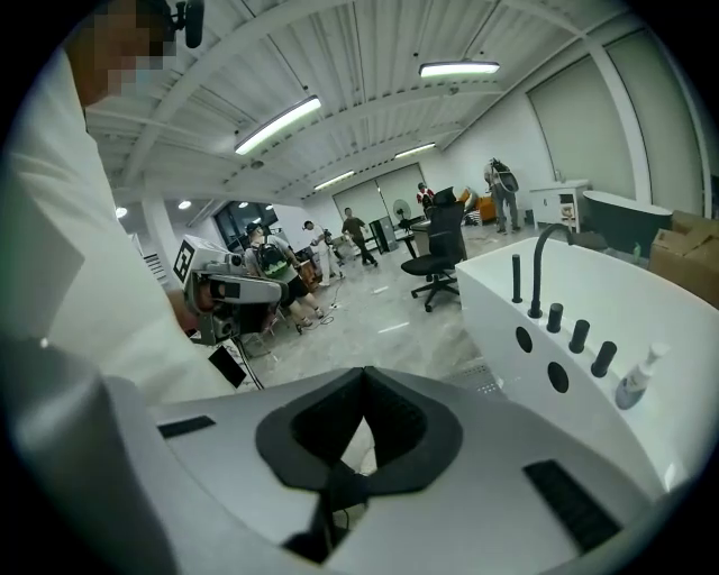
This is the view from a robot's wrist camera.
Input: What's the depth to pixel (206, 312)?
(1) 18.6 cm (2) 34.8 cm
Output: (1) 18.6 cm
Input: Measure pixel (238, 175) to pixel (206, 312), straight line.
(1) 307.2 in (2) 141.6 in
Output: (2) 141.6 in
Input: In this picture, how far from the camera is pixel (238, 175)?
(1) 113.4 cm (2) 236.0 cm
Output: (2) 236.0 cm
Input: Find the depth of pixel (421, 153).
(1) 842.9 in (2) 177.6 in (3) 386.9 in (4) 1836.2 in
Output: (2) 177.6 in
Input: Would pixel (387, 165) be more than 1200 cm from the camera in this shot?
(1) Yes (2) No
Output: (2) No
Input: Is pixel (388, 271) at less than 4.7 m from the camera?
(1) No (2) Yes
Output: (2) Yes
